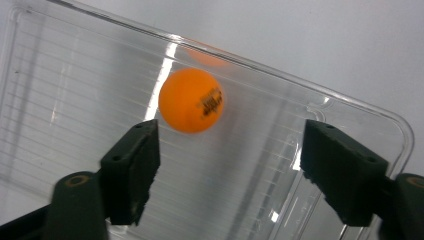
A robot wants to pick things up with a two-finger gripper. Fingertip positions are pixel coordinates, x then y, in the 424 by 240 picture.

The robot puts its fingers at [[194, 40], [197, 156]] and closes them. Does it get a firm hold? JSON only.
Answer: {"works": true}

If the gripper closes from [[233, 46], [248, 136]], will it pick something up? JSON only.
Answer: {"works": false, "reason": "slips"}

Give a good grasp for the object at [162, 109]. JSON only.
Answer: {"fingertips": [[187, 56], [203, 143]]}

